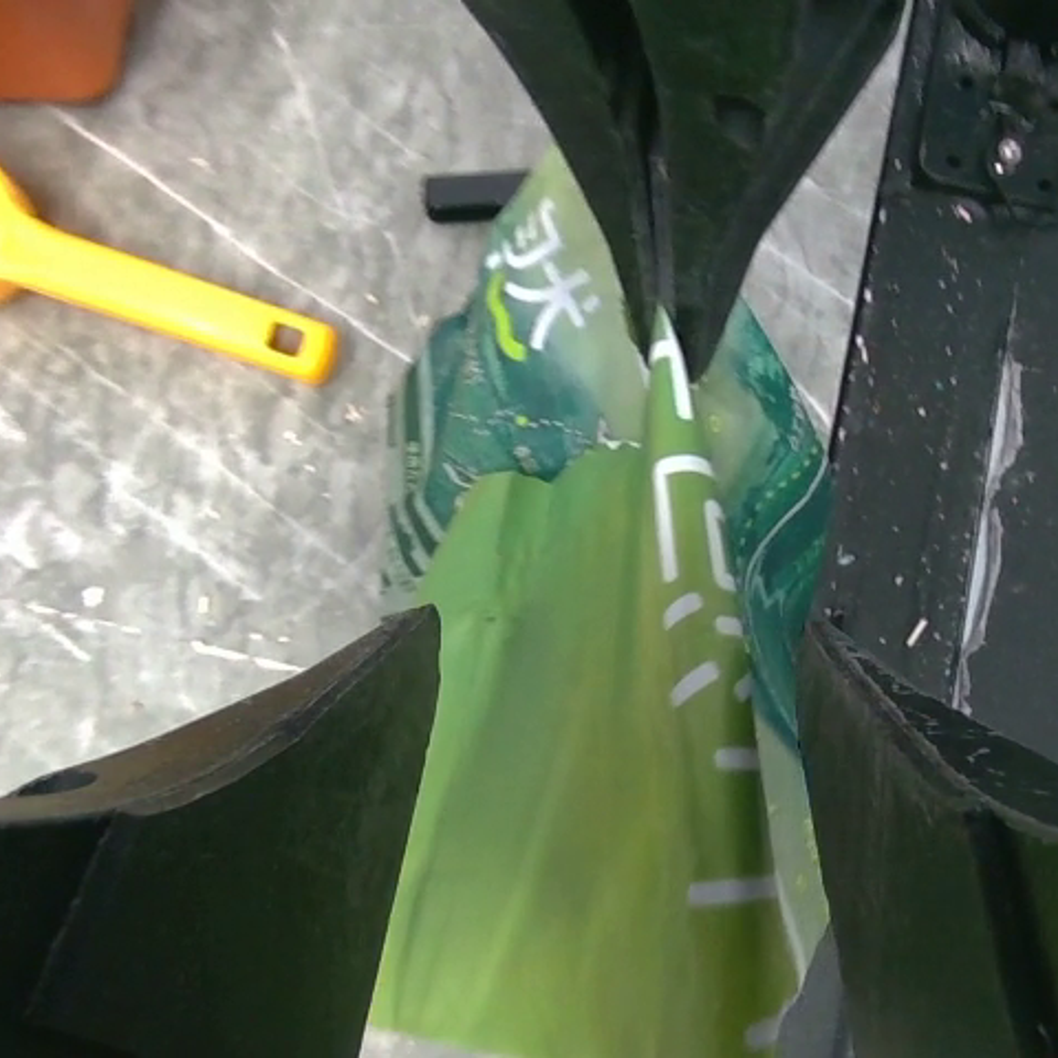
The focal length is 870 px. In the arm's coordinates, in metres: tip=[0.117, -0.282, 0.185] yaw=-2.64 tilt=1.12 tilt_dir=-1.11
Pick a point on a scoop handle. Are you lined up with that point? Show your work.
Scoop handle: pixel (84, 274)
Going straight down, the gripper lands at: (617, 637)
Gap right in the image ≈ -0.187 m
Gap up in the image ≈ 0.140 m
Image right, in the arm's axes = (cos(yaw), sin(yaw)) = (cos(-2.64), sin(-2.64)) = (-0.877, -0.481)
Image up, in the arm's axes = (-sin(yaw), cos(yaw)) = (0.481, -0.877)
Move = gap right * image right + gap up * image up = -0.187 * (-0.877, -0.481) + 0.140 * (0.481, -0.877) = (0.231, -0.033) m
New position = tip + move = (0.117, -0.282) + (0.231, -0.033) = (0.348, -0.315) m
Distance to move = sqrt(0.231^2 + (-0.033)^2) = 0.233 m
Lined up (within 0.02 m)? 0.233 >= 0.02, so no
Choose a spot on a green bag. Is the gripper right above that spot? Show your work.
Green bag: pixel (607, 523)
Going straight down, the gripper lands at: (617, 637)
Gap right in the image ≈ -0.002 m
Gap up in the image ≈ 0.028 m
Image right, in the arm's axes = (cos(yaw), sin(yaw)) = (cos(-2.64), sin(-2.64)) = (-0.877, -0.481)
Image up, in the arm's axes = (-sin(yaw), cos(yaw)) = (0.481, -0.877)
Move = gap right * image right + gap up * image up = -0.002 * (-0.877, -0.481) + 0.028 * (0.481, -0.877) = (0.015, -0.024) m
New position = tip + move = (0.117, -0.282) + (0.015, -0.024) = (0.132, -0.306) m
Distance to move = sqrt(0.015^2 + (-0.024)^2) = 0.028 m
Lined up (within 0.02 m)? 0.028 >= 0.02, so no
